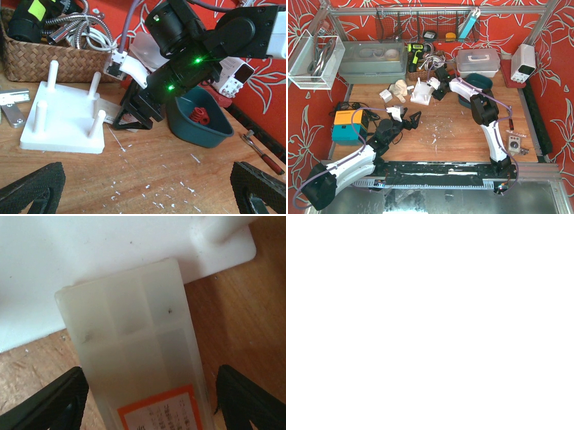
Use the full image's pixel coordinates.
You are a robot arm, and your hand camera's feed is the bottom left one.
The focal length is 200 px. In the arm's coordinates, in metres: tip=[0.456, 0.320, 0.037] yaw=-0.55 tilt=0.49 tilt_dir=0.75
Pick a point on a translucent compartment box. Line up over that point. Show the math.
Translucent compartment box: pixel (137, 338)
Spot straight below the gripper: (152, 374)
Error right in the picture ≈ -0.008 m
Error up in the picture ≈ 0.020 m
Picture right, in the arm's axes = (cos(yaw), sin(yaw)) = (cos(-0.55), sin(-0.55)) = (0.853, -0.523)
Picture up, in the arm's axes = (-sin(yaw), cos(yaw)) = (0.523, 0.853)
Move = error right · picture right + error up · picture up = -0.008 · (0.853, -0.523) + 0.020 · (0.523, 0.853) = (0.004, 0.021) m
Target = tip + move = (0.456, 0.320) + (0.004, 0.021) = (0.460, 0.341) m
Length of the move = √(0.004² + 0.021²) = 0.021 m
Already lined up (within 0.02 m)? 0.021 ≥ 0.02, so no
